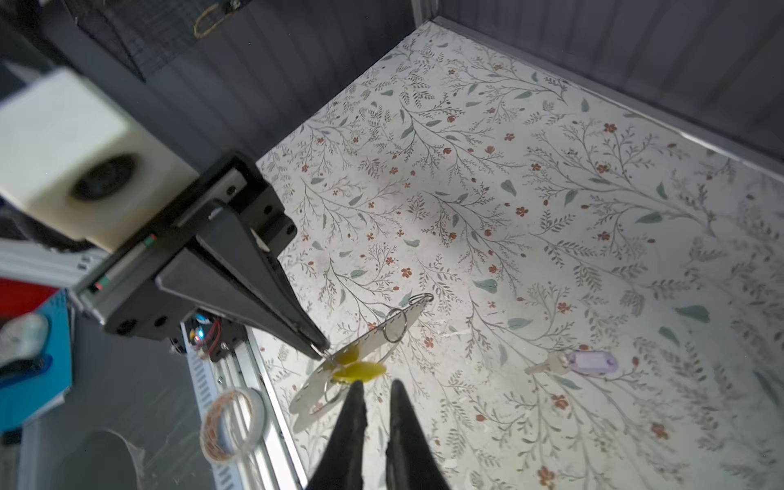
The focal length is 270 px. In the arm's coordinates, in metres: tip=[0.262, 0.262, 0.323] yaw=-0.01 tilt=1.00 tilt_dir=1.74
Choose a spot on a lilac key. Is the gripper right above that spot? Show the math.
Lilac key: at (585, 363)
Spot straight below the gripper: (446, 403)
Error right in the picture ≈ 0.169 m
Error up in the picture ≈ 0.040 m
Picture right, in the arm's axes = (cos(yaw), sin(yaw)) = (cos(-0.01), sin(-0.01)) = (1.000, -0.010)
Picture up, in the arm's axes = (-sin(yaw), cos(yaw)) = (0.010, 1.000)
Move = error right · picture right + error up · picture up = 0.169 · (1.000, -0.010) + 0.040 · (0.010, 1.000) = (0.169, 0.038) m
Target = tip + move = (0.262, 0.262) + (0.169, 0.038) = (0.431, 0.300) m
Length of the move = √(0.169² + 0.038²) = 0.173 m
Lined up (within 0.02 m)? 0.173 ≥ 0.02, so no
